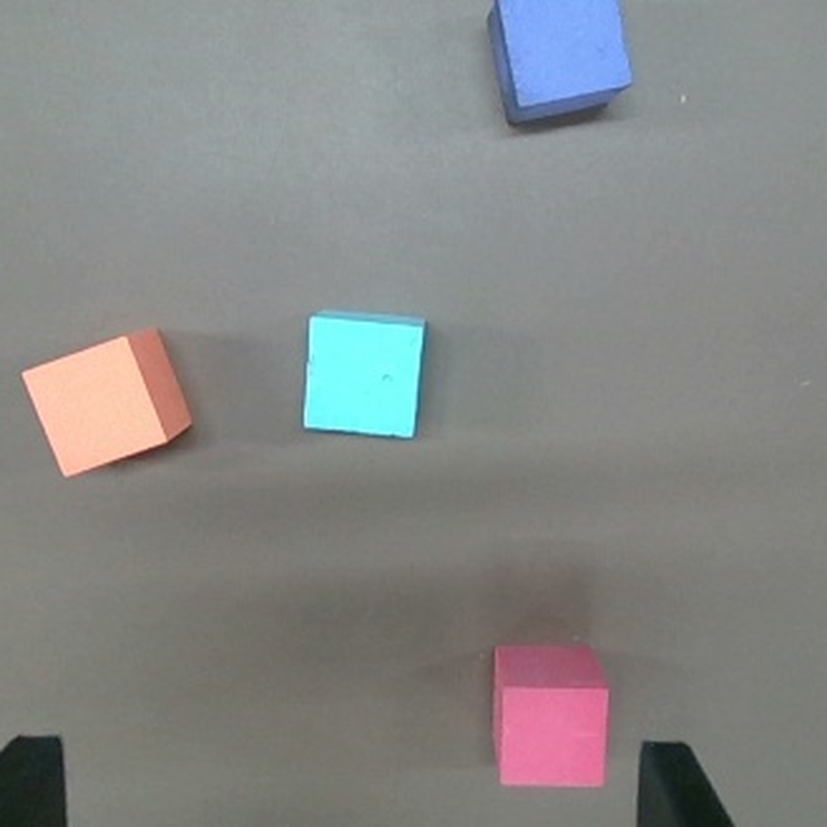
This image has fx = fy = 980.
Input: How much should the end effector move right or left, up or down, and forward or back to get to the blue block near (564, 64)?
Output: right 8 centimetres, then up 20 centimetres, then forward 34 centimetres
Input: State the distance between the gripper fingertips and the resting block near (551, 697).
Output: 40 centimetres
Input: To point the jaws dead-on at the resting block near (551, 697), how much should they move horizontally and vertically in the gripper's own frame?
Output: right 8 centimetres, then down 14 centimetres
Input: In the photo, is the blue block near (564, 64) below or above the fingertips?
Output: above
